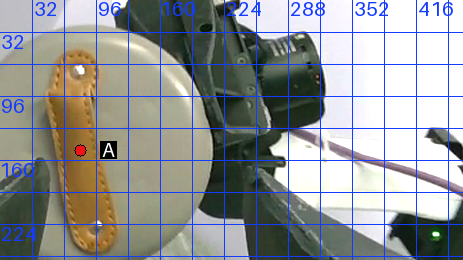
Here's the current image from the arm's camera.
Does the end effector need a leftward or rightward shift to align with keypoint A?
left
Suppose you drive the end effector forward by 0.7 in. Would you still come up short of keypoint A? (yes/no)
yes
